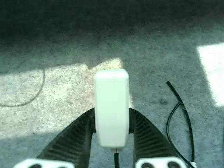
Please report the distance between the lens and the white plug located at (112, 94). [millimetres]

108 mm

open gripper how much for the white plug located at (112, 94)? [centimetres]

2 cm

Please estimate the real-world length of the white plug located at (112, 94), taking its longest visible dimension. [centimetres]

6 cm

